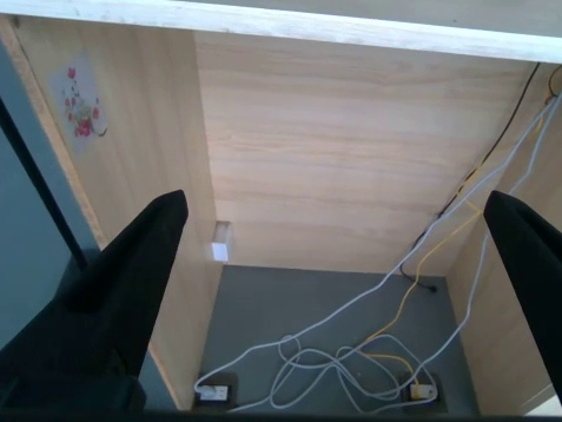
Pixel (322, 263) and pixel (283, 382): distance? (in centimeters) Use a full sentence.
The direct distance between pixel (322, 263) and pixel (283, 382) works out to 37.1 cm.

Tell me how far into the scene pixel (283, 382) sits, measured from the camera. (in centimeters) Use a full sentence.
The range from the camera to pixel (283, 382) is 104.4 cm.

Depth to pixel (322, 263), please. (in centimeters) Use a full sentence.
The depth of pixel (322, 263) is 124.0 cm.

